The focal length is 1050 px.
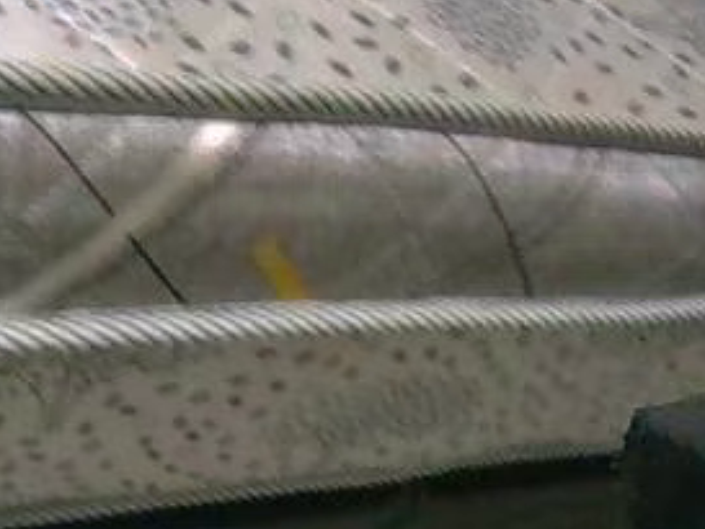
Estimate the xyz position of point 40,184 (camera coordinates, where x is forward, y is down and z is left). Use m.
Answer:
(0.276, -0.022, 0.083)

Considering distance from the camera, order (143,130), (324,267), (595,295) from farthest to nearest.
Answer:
(595,295) > (324,267) > (143,130)

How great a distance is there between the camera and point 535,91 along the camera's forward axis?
40.0 centimetres

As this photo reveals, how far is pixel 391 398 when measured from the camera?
1.389 feet

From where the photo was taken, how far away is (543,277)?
40.5cm

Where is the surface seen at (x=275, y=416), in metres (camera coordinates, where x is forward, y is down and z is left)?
(0.394, 0.058, 0.029)

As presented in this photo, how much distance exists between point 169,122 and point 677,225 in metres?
0.23

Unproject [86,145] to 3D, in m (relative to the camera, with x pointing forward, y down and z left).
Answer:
(0.281, -0.032, 0.072)

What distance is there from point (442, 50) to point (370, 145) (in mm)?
66

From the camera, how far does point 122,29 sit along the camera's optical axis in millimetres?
308

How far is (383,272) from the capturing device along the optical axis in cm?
36.1

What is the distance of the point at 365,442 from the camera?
455 mm

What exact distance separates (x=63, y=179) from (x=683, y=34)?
1.013 feet

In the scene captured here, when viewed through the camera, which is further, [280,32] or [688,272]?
[688,272]

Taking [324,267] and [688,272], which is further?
[688,272]

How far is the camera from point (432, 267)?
1.221 ft

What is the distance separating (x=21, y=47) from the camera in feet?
0.93

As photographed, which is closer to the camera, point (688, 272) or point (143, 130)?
point (143, 130)

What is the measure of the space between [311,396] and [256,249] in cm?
8.7

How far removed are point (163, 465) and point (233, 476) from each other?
0.04 metres

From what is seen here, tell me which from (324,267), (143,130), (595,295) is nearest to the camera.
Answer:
(143,130)

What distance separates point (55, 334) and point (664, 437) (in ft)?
0.76

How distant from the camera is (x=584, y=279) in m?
0.42
